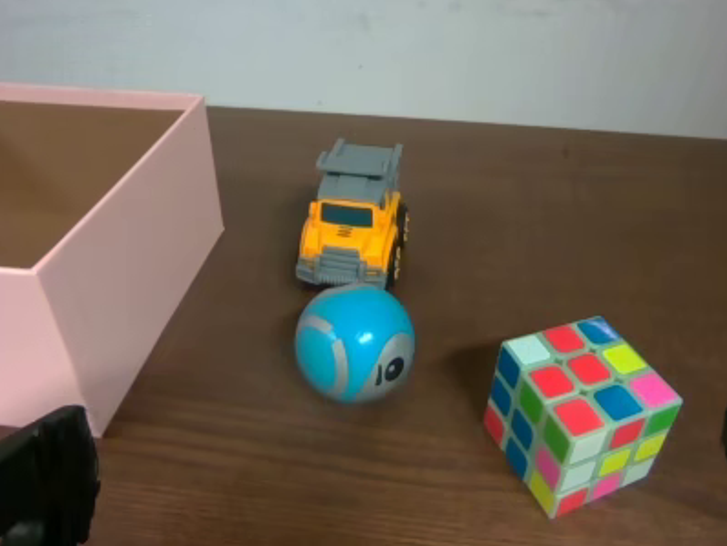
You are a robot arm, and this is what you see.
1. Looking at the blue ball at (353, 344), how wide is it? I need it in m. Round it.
I'd say 0.06 m.
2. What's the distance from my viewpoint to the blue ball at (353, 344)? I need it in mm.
Depth: 274 mm.
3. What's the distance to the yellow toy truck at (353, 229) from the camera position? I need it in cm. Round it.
36 cm.
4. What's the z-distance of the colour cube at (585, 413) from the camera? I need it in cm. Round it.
24 cm, roughly.
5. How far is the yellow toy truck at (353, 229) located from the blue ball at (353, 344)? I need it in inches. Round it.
My estimate is 4 in.
